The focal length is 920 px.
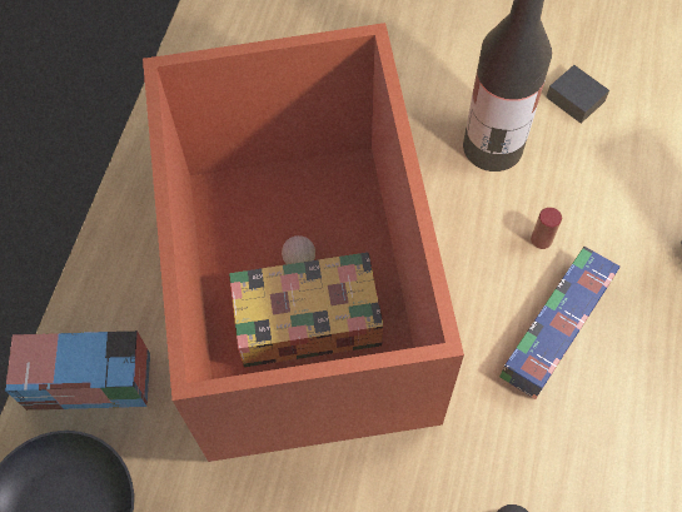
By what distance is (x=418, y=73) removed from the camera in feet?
4.011

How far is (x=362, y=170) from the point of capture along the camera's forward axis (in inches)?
45.38

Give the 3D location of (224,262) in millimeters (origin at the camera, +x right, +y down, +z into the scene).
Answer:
(-140, 8, 1098)

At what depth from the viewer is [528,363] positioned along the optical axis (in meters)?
0.998

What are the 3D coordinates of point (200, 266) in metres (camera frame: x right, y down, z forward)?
(-0.169, 0.012, 1.097)

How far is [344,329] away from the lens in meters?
0.994

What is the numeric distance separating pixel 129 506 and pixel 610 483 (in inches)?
19.97

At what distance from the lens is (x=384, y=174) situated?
3.520 ft

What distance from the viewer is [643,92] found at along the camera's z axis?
3.947 ft

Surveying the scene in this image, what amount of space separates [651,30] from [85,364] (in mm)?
851

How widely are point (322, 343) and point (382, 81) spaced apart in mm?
290

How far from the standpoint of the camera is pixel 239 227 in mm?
1119

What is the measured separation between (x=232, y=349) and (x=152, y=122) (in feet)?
0.919

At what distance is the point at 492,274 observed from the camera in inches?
42.89

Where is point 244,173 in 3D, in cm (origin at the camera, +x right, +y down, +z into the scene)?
(-12.2, -10.4, 115.4)

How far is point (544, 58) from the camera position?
98.4 centimetres
